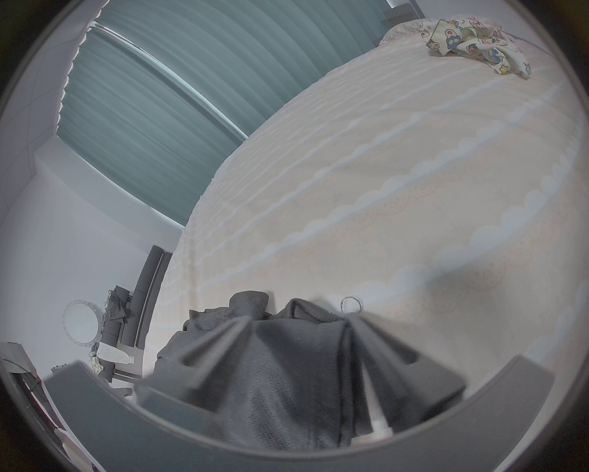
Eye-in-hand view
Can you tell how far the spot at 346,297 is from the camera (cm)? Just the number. 10.2
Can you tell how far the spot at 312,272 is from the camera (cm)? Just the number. 13.1
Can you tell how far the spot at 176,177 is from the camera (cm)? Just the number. 148.4
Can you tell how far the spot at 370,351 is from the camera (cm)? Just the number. 6.2
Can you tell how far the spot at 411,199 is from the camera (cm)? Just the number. 10.2
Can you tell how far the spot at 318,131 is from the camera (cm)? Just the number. 27.0
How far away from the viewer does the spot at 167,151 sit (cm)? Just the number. 125.0
